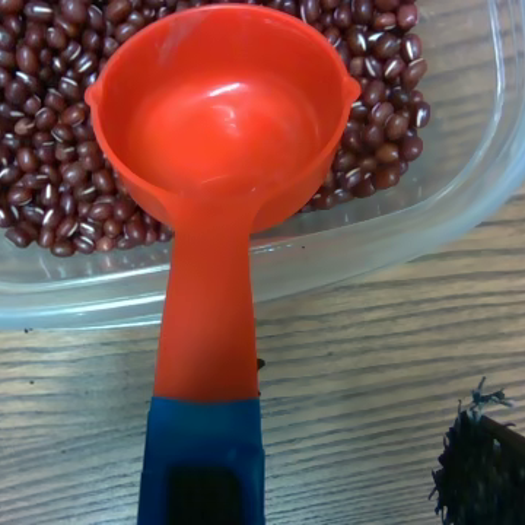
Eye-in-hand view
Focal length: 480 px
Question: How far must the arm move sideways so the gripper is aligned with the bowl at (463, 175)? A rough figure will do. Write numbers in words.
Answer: right: fifty-four millimetres

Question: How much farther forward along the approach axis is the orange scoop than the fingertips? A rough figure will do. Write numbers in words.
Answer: sixty-five millimetres

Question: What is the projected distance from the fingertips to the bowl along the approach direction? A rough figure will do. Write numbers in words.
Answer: thirty-three millimetres

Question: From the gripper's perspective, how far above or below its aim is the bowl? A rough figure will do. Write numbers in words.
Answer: up: forty-four millimetres

